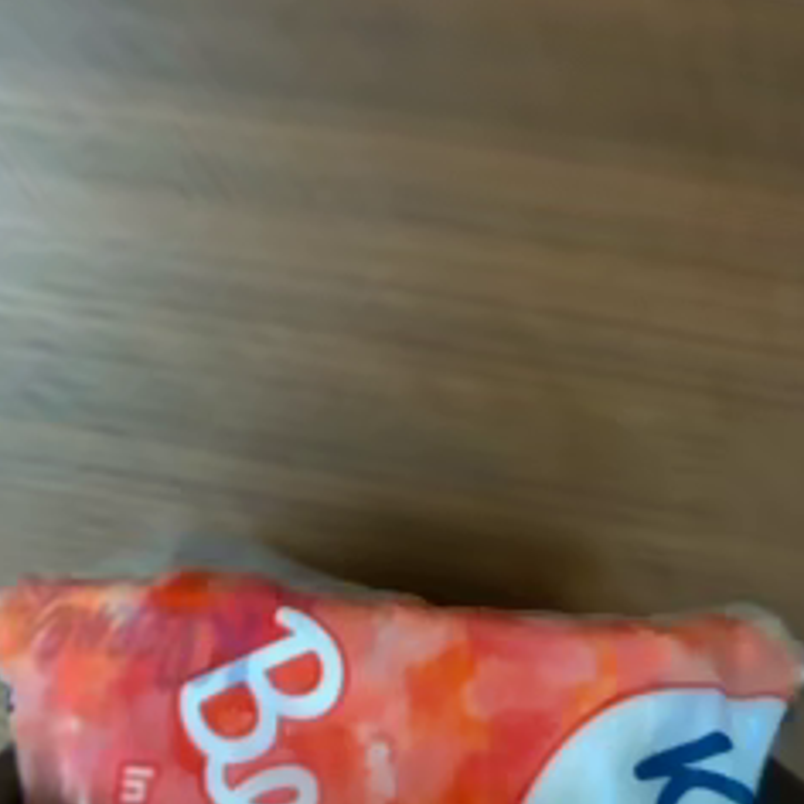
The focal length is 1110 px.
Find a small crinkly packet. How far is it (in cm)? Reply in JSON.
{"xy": [386, 795], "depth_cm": 7.8}
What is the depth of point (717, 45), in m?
0.12
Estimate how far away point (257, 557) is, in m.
0.13
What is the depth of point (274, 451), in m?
0.13
